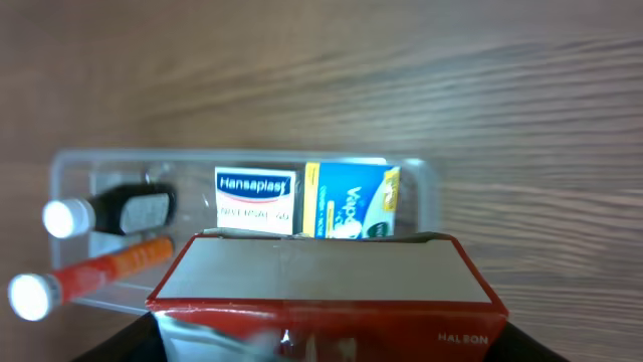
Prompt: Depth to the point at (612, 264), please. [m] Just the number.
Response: 0.262

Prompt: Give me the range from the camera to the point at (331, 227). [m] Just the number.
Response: 0.268

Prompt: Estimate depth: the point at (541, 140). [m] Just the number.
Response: 0.270

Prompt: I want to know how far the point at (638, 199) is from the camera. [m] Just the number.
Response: 0.255

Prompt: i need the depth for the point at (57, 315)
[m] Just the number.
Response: 0.417

